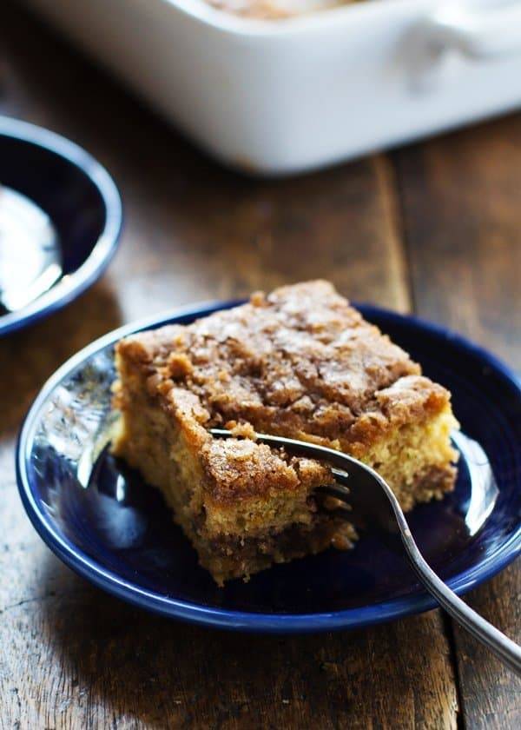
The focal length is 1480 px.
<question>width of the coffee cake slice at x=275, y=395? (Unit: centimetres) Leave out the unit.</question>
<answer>7</answer>
